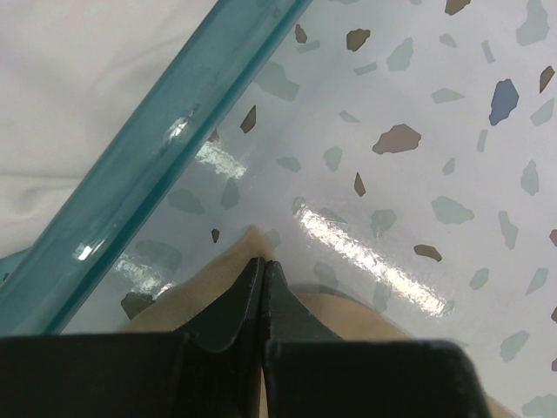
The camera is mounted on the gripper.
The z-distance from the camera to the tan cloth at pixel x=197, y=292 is 15.4 cm.
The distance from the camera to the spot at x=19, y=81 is 12.5 cm.
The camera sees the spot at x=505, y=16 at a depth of 15.5 cm.
